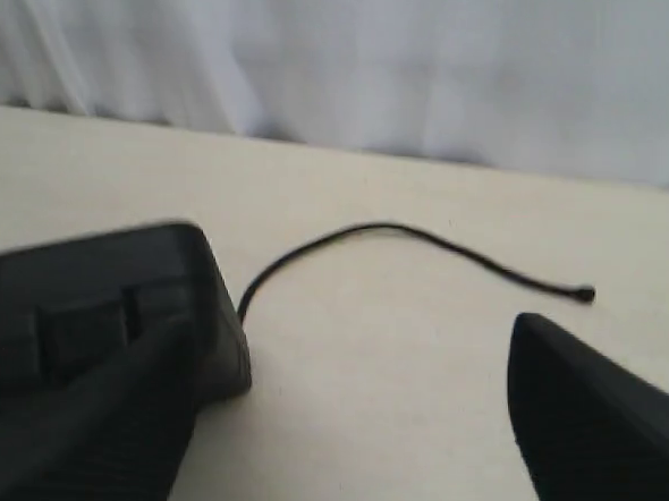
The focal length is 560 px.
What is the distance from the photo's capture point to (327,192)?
57.7cm

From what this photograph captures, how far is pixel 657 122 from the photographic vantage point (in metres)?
0.49

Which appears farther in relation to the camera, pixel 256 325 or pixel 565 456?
pixel 256 325

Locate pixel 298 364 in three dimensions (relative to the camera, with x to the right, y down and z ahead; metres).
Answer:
(-0.027, 0.087, 0.434)

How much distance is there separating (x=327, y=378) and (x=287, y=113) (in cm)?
29.2

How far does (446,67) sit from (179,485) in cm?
39.5

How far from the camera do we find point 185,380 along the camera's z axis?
11.1 cm

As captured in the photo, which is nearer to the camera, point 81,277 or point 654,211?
point 81,277

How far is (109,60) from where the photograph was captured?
59.0cm

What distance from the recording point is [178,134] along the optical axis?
0.65m

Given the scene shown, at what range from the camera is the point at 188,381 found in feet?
0.37

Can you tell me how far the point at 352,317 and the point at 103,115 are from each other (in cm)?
40.4

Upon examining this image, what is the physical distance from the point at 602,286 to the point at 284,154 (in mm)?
348

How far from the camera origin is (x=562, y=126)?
0.52m

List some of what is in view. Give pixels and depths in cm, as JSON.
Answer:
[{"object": "table", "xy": [430, 430], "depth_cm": 39.6}]

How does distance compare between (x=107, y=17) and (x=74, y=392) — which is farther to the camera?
(x=107, y=17)

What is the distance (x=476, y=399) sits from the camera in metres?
0.41

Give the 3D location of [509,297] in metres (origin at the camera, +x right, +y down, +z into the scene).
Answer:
(0.149, 0.040, 0.478)
